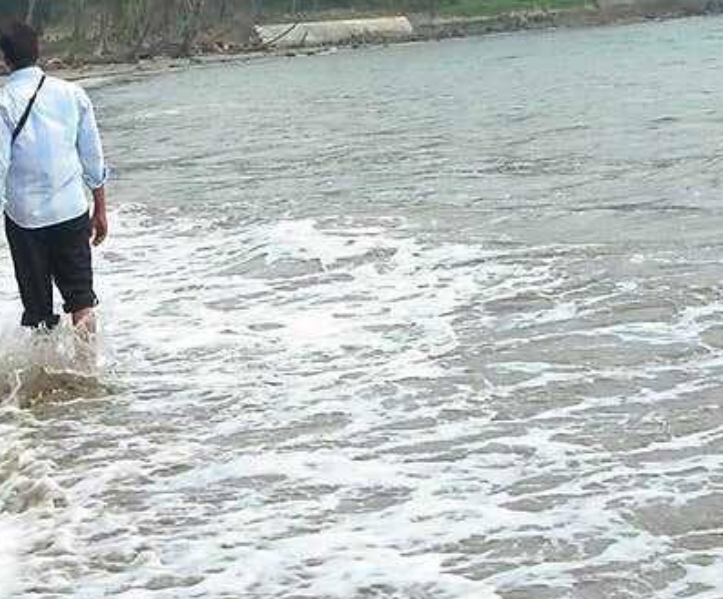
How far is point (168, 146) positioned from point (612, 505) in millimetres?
19766

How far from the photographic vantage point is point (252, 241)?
1160 centimetres

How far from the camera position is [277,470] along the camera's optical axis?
5.56 metres

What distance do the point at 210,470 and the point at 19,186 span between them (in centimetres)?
187

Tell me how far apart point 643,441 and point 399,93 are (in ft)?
104

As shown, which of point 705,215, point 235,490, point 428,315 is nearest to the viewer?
point 235,490

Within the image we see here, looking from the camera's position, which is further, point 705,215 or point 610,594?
point 705,215

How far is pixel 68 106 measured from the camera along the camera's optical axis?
22.1 ft

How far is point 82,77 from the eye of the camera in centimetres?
7423

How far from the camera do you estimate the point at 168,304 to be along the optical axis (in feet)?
30.0

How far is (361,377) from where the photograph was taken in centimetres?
694

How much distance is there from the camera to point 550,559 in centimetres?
451

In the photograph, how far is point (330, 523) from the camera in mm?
4927

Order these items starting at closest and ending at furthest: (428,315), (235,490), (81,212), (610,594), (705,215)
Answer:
(610,594) < (235,490) < (81,212) < (428,315) < (705,215)

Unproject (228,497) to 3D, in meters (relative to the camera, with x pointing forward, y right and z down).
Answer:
(5.26, -0.46, 0.68)

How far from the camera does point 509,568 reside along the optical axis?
4.46m

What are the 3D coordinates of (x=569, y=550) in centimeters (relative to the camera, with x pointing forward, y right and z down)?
(458, 61, 74)

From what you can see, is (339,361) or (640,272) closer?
(339,361)

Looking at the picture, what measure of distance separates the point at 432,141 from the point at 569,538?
16.7 meters

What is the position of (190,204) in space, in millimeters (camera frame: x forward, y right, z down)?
(14776, -1664, -920)

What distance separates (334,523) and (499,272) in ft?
15.8

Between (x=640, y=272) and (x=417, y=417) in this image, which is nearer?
(x=417, y=417)

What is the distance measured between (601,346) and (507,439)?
1.62m
